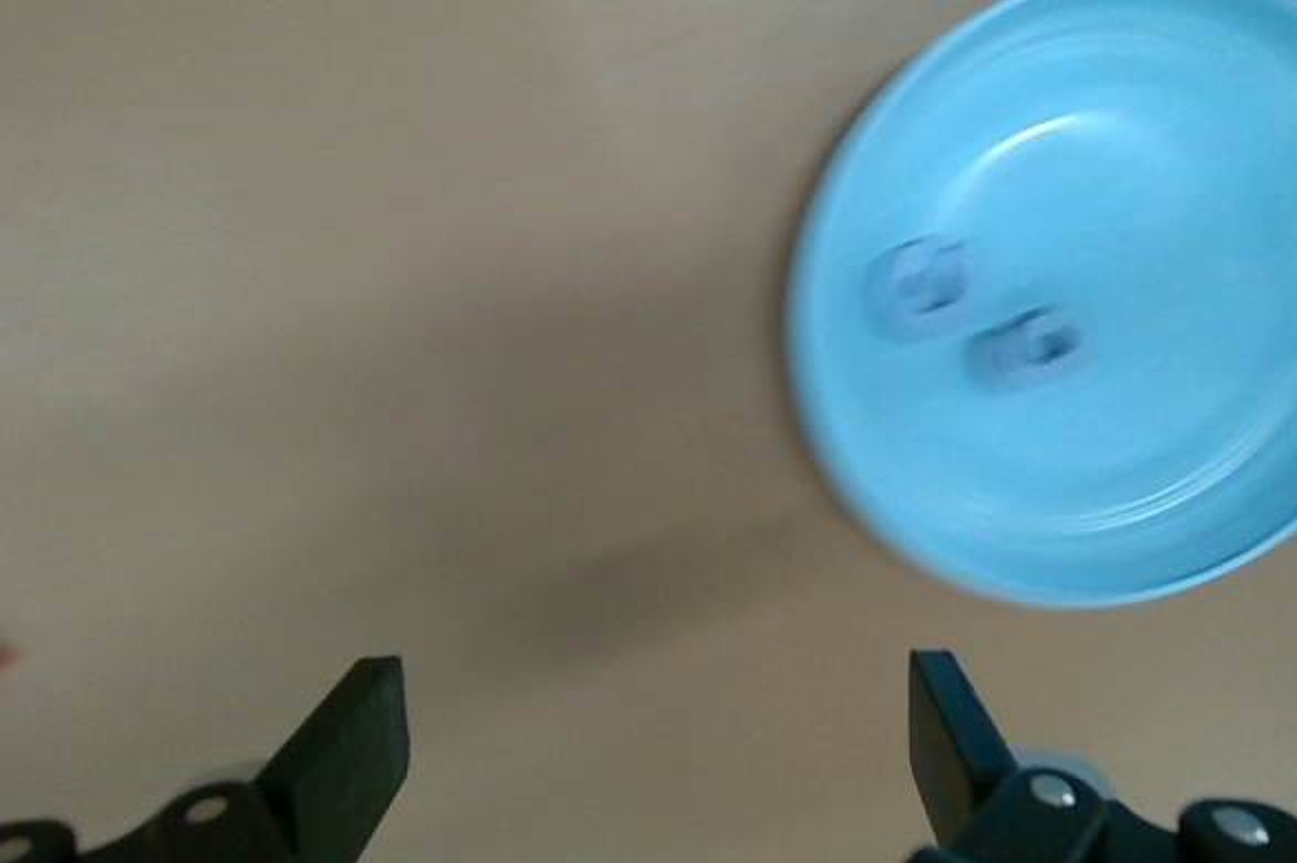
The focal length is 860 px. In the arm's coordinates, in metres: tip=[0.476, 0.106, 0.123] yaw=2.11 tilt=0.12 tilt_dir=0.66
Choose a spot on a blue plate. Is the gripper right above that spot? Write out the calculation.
Blue plate: pixel (1103, 293)
Where the gripper would land: (671, 446)
Error right in the picture ≈ 0.143 m
Error up in the picture ≈ 0.051 m
Picture right, in the arm's axes = (cos(yaw), sin(yaw)) = (cos(2.11), sin(2.11)) = (-0.513, 0.858)
Picture up, in the arm's axes = (-sin(yaw), cos(yaw)) = (-0.858, -0.513)
Move = error right × picture right + error up × picture up = 0.143 × (-0.513, 0.858) + 0.051 × (-0.858, -0.513) = (-0.117, 0.097) m
Goal = tip + move = (0.476, 0.106) + (-0.117, 0.097) = (0.359, 0.203) m
Length of the move = √((-0.117)² + 0.097²) = 0.152 m
Lined up (within 0.02 m)? 0.152 ≥ 0.02, so no
